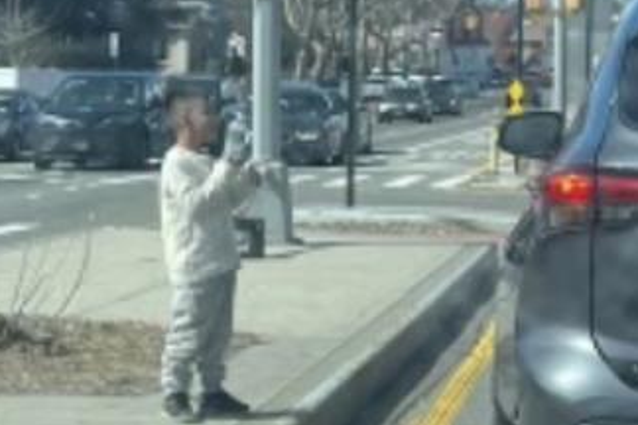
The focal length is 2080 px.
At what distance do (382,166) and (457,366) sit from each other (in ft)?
92.1

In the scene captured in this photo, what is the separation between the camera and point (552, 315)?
5.66 m

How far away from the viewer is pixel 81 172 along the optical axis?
3648 cm

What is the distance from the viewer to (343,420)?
10330mm

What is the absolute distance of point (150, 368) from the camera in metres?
11.0

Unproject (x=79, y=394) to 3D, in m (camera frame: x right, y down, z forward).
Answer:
(-1.16, 0.89, 10.10)

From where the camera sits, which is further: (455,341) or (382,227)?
(382,227)

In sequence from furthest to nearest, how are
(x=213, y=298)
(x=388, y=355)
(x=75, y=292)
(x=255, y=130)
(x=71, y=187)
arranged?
(x=71, y=187)
(x=255, y=130)
(x=75, y=292)
(x=388, y=355)
(x=213, y=298)

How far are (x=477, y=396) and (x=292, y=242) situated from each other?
817 centimetres

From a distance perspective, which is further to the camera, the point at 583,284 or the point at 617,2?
the point at 617,2

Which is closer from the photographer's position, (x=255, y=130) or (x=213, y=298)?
(x=213, y=298)

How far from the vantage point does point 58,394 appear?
10083mm

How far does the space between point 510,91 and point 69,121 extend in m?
8.52

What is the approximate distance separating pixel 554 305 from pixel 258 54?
45.6ft

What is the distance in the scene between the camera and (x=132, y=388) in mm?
10309

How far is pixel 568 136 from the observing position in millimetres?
5998

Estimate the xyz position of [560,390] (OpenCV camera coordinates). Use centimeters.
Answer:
(64, 48, 559)

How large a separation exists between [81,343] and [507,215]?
1355cm

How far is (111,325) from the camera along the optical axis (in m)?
12.5

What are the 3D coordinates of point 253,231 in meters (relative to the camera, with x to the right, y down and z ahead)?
(-0.56, 0.16, 17.79)

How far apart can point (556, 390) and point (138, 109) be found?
32.2 metres

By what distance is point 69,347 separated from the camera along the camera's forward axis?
11407 millimetres

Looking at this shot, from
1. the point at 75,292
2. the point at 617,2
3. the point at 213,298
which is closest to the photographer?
the point at 213,298
